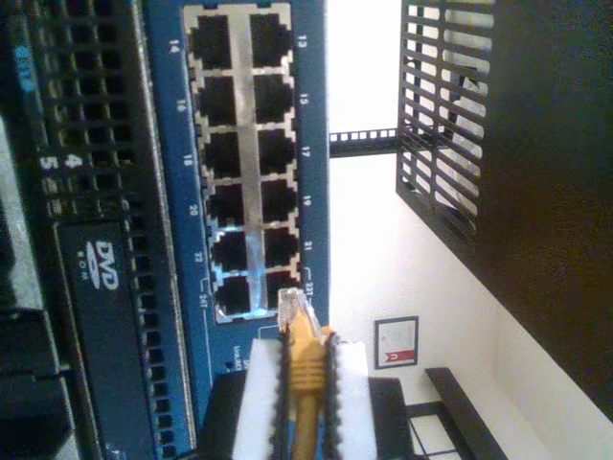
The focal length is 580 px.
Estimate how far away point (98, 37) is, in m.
0.129
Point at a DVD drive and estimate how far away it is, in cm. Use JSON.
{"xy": [97, 317], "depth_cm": 15.3}
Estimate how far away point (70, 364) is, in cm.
15.8
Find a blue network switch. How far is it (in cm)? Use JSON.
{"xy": [192, 235], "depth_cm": 16.0}
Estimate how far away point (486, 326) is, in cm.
362.8
